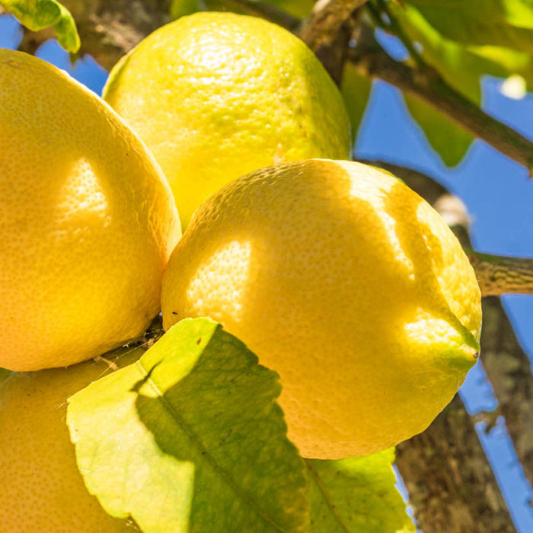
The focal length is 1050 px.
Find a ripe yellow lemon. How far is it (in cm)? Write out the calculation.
Location: (335, 299)
Edges: (214, 194), (449, 400)
Size in pixels = sqrt((449 - 214)^2 + (400 - 194)^2) = 313 px
Real size ≈ 6.9 cm
Depth = focal length * real size / size in pixels = 1050 * 6.9 / 313 = 23.1 cm
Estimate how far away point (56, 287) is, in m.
0.240
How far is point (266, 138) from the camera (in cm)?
28.7
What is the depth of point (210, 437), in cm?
22.0
